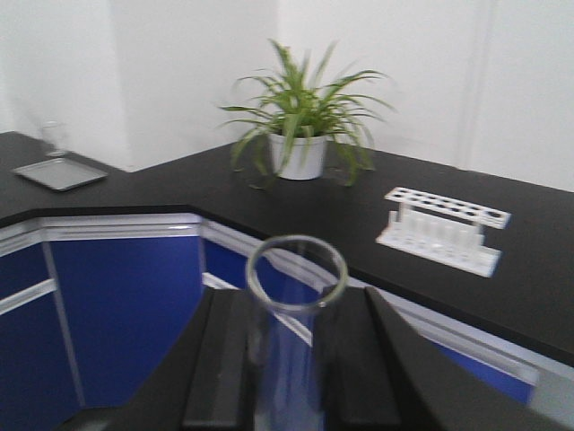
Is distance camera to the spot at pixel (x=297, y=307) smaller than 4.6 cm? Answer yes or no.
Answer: No.
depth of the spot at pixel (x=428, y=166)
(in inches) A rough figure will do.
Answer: Somewhere near 55 in.
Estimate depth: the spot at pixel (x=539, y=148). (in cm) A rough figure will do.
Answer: The camera is 124 cm from the spot at pixel (x=539, y=148).
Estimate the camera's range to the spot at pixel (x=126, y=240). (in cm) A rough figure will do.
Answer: Looks like 113 cm.
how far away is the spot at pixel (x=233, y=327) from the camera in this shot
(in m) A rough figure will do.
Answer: The spot at pixel (x=233, y=327) sits about 0.10 m away.
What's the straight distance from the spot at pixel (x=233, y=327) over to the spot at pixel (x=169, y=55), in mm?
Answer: Somewhere around 1295 mm.
